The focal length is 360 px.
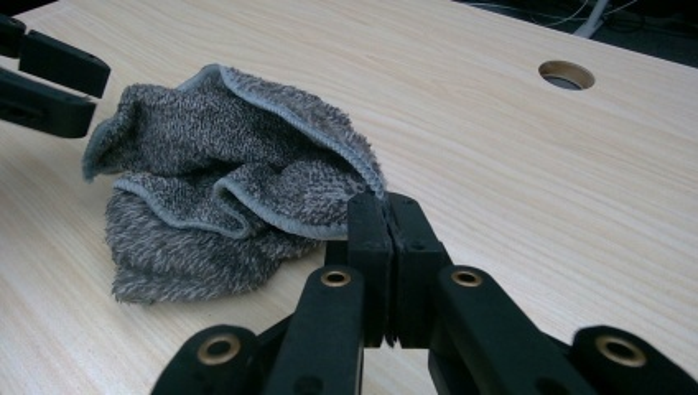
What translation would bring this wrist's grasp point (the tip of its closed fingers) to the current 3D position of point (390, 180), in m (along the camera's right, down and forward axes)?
(0.021, -0.019, 0.142)

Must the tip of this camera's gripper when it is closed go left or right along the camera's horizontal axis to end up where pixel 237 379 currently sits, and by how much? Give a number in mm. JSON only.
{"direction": "left", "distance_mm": 25}

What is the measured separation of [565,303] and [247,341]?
0.649 feet

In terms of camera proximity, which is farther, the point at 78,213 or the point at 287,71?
the point at 287,71

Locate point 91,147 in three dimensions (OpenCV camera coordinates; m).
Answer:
(-0.147, -0.029, 0.203)

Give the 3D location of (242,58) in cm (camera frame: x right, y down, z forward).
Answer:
(-10.5, -13.8, 35.6)

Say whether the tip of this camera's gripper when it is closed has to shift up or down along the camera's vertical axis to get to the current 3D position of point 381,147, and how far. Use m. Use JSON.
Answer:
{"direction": "up", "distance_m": 0.045}

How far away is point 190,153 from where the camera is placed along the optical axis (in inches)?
7.67

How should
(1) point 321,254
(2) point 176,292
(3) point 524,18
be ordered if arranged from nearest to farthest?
(2) point 176,292
(1) point 321,254
(3) point 524,18

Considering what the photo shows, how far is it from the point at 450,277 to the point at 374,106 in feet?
0.830

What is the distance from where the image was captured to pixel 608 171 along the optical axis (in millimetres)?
260

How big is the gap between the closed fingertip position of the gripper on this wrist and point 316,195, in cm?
4.3

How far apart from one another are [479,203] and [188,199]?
182 mm

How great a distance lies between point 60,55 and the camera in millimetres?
206

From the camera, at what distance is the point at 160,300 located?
186mm

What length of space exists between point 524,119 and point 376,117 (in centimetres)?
12.4

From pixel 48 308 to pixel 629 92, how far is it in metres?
0.464

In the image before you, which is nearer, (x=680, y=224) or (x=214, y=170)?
(x=214, y=170)

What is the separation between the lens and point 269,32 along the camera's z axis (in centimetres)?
38.9

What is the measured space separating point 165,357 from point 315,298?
0.157m

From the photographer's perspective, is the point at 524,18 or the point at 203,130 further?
the point at 524,18

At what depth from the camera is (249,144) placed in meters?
0.185

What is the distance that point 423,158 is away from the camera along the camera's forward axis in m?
0.267

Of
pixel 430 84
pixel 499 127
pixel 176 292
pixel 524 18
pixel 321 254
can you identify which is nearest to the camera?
pixel 176 292

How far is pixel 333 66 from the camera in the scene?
34.6cm

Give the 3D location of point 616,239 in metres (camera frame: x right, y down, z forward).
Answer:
(0.169, 0.027, 0.223)

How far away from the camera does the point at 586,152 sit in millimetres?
273
